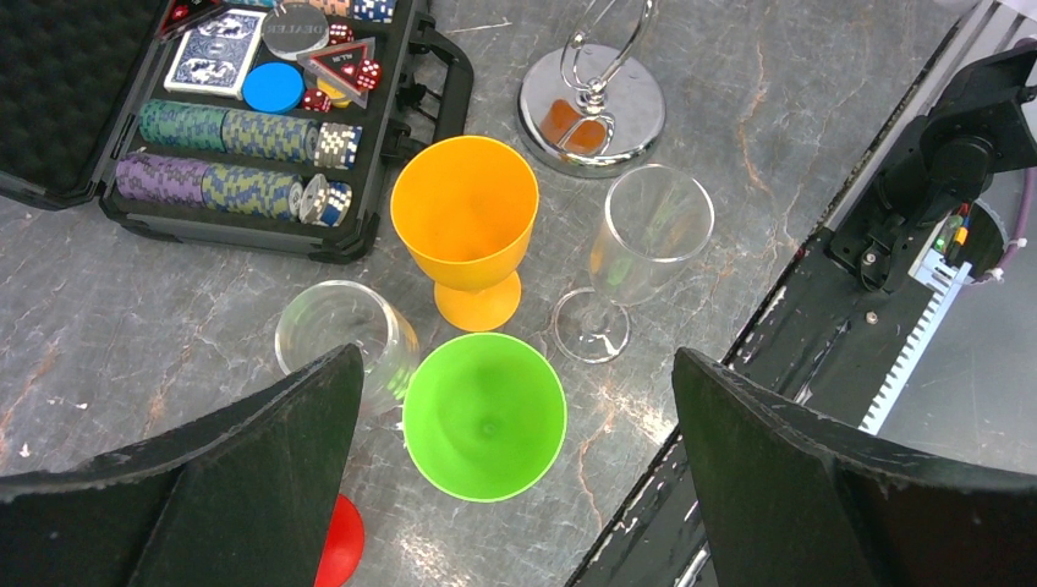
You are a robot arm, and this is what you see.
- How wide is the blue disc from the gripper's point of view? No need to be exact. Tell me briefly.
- Looks like 0.05 m.
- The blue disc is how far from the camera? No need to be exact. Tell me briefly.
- Around 0.44 m.
